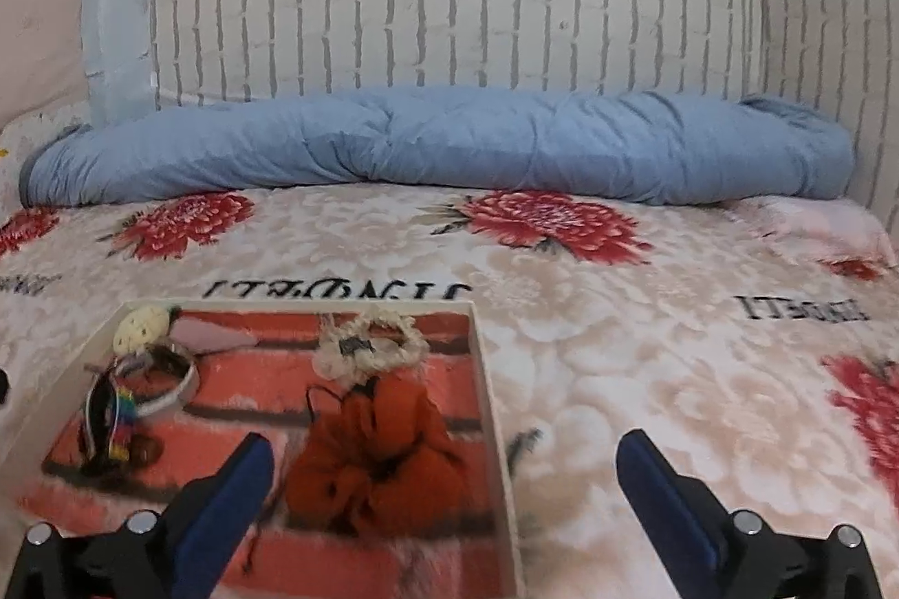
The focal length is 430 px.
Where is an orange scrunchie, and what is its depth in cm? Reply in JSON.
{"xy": [378, 467], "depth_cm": 19.4}
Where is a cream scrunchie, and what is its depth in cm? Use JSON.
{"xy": [347, 356], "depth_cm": 30.0}
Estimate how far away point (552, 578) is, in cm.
18.1
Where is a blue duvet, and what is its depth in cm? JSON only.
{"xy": [642, 148], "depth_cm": 63.6}
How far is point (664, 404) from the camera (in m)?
0.273
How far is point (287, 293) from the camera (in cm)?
39.8
